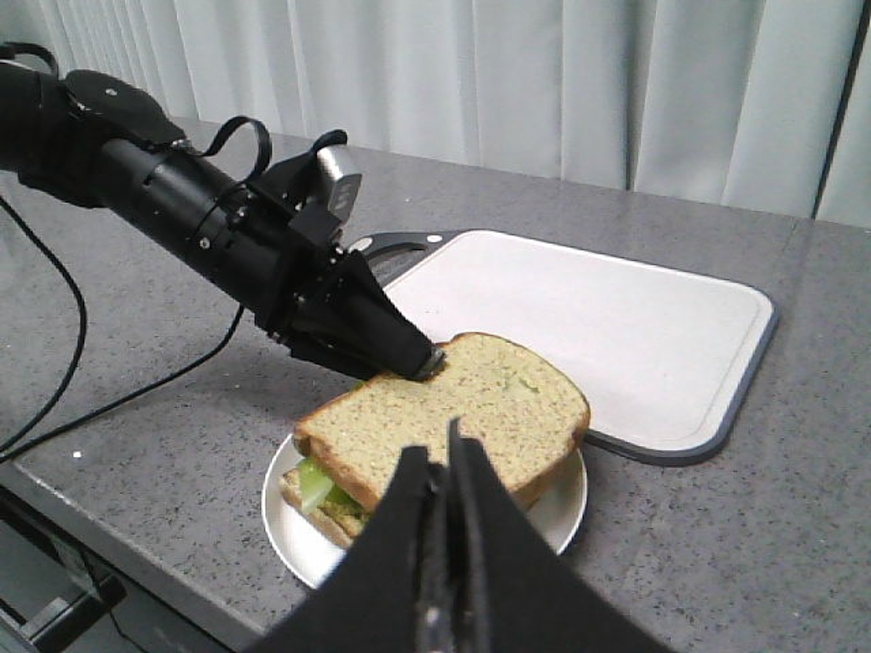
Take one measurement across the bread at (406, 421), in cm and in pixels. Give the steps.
Actual size ≈ 15.7 cm
Endpoints: (295, 425), (588, 417)
Size in pixels = √((588 − 295)² + (425 − 417)²) = 293 px
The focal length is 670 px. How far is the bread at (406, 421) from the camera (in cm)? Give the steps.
Depth = focal length × actual size ÷ size in pixels = 670 × 15.7 ÷ 293 = 35.9 cm
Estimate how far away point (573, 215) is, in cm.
73.8
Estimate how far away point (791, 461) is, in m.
0.41
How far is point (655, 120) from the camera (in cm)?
73.5
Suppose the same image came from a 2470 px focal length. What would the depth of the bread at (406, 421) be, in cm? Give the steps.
Depth = focal length × actual size ÷ size in pixels = 2470 × 15.7 ÷ 293 = 132.4 cm
